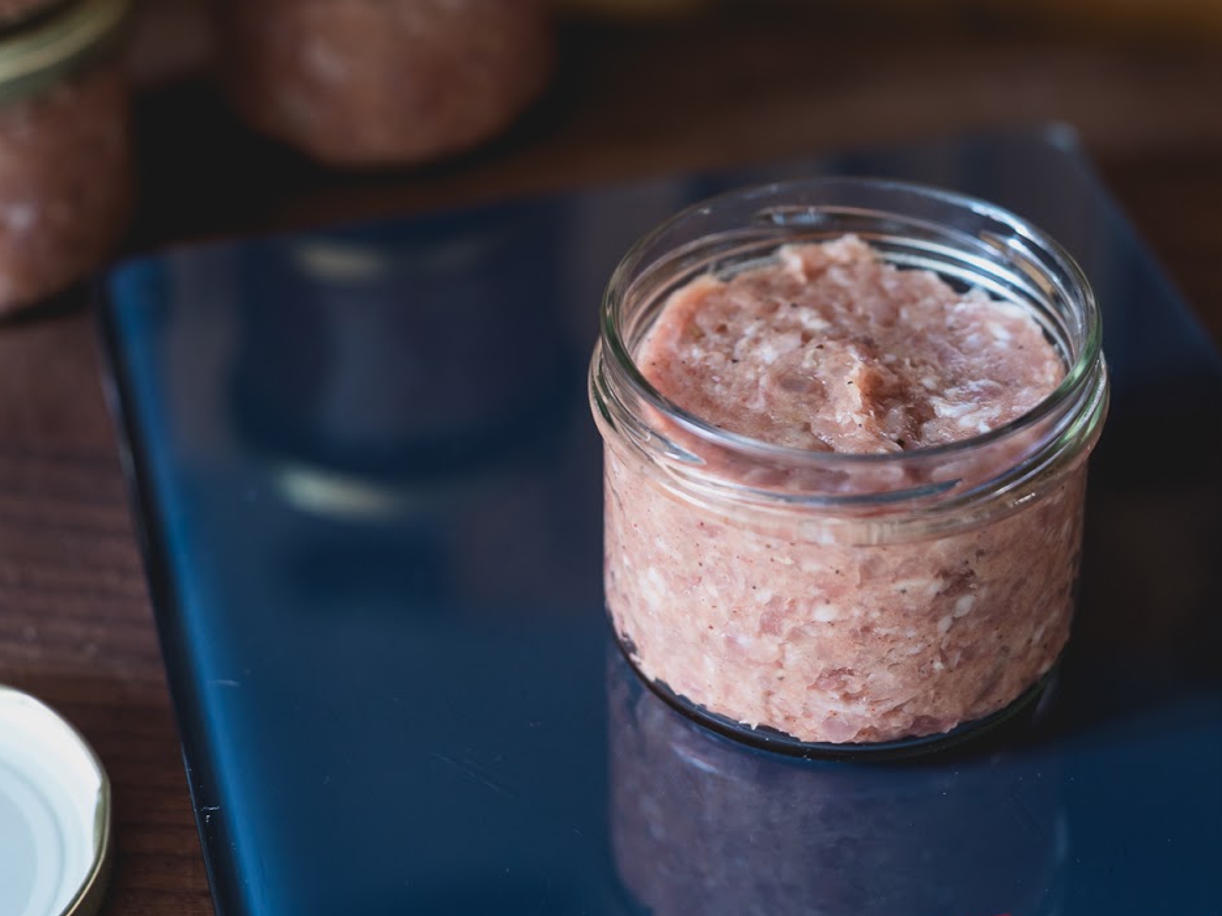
The z-distance from the camera to the spot at (x=960, y=62) is 749 mm.
From where the picture was taken, the jar rim at pixel (x=824, y=462) is about 508 mm away.
Comparing the spot at (x=1094, y=87) with the spot at (x=275, y=804), the object at greater depth is the spot at (x=1094, y=87).
The distance from the camera to the digital kitchen scale is 529 mm.
